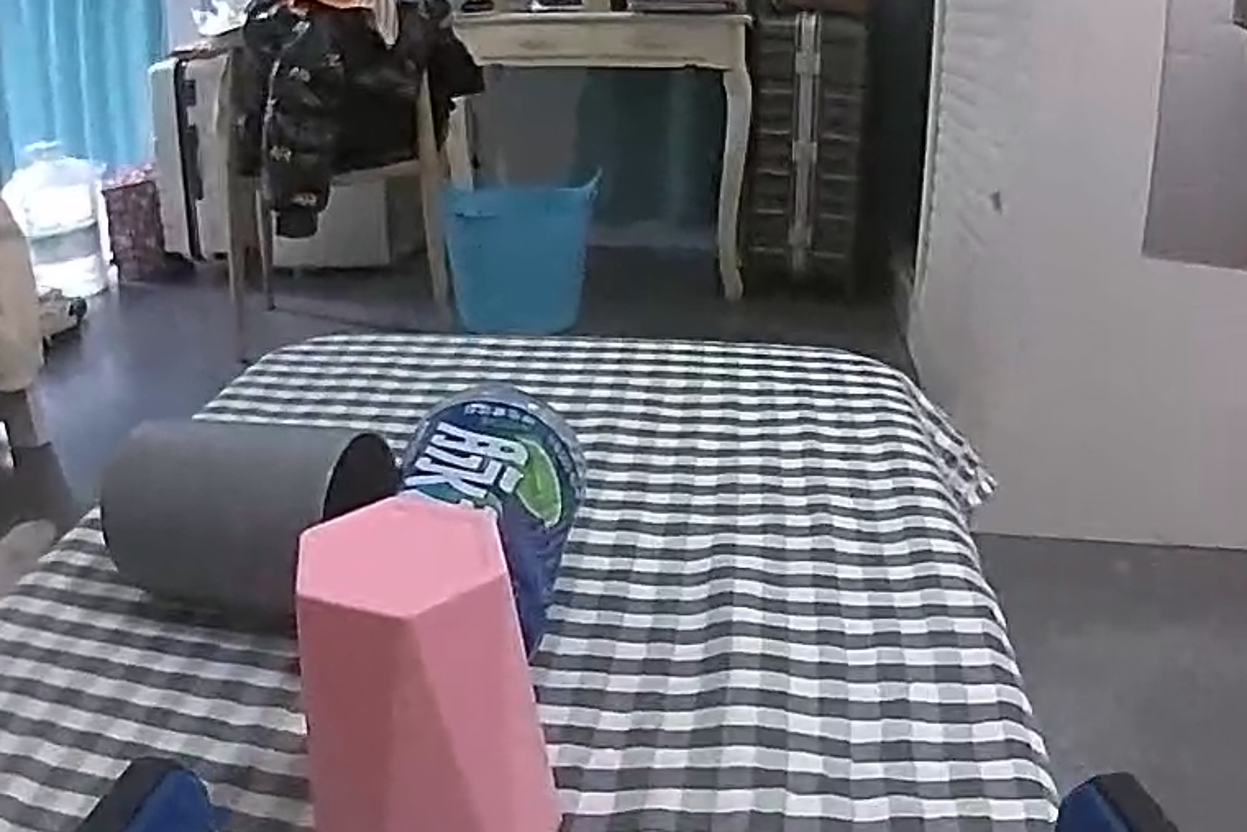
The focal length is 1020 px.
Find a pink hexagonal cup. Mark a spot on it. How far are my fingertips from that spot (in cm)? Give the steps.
Where the fingertips would meet: at (645, 759), depth: about 12.9 cm
Pink hexagonal cup: at (433, 786), depth: about 22.6 cm
Forward = object depth - fingertip depth = 22.6 - 12.9 = 9.7 cm
Right of the fingertips: about -4.9 cm
Down from the fingertips: about 3.5 cm
Total distance = sqrt(forward^2 + right^2 + down^2) = sqrt(9.7^2 + (-4.9)^2 + 3.5^2) = 11.4 cm
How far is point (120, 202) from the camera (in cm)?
268.5
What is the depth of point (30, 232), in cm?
248.9
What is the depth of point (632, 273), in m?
2.641
